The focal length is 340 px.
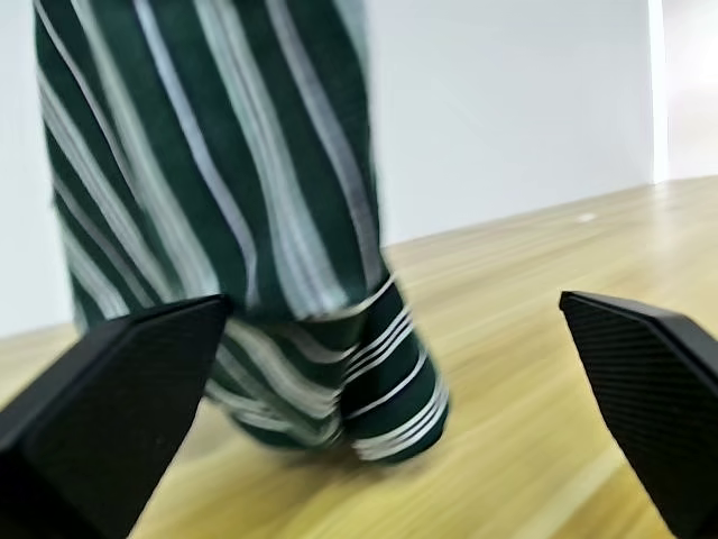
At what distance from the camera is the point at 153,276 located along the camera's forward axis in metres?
0.121

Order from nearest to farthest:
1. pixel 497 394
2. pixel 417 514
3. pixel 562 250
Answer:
pixel 417 514 < pixel 497 394 < pixel 562 250

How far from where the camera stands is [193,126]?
0.310 feet

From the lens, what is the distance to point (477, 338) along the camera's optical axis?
0.259 meters

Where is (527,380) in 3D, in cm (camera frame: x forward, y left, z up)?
(19.6, -9.3, -5.4)

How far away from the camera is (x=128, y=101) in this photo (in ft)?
0.318

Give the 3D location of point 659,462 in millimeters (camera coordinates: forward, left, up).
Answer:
(60, -52, -31)

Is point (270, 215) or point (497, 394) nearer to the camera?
point (270, 215)

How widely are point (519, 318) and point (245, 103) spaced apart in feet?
0.866

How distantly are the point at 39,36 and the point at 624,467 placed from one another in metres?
0.244

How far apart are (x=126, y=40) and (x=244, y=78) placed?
36mm

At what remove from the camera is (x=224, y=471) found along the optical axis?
160 mm

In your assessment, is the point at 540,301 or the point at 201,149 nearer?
the point at 201,149

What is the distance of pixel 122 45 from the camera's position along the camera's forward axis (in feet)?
0.299

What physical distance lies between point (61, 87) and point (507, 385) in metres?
0.229

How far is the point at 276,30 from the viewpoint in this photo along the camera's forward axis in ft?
0.269

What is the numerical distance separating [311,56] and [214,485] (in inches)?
6.68

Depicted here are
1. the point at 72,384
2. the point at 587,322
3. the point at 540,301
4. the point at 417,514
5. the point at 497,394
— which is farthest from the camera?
the point at 540,301

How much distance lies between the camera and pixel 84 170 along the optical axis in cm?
11.3

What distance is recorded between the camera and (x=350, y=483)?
142 mm

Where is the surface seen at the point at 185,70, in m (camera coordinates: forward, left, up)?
(0.090, 0.048, 0.057)

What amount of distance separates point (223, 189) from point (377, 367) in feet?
0.261

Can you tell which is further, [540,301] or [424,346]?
[540,301]
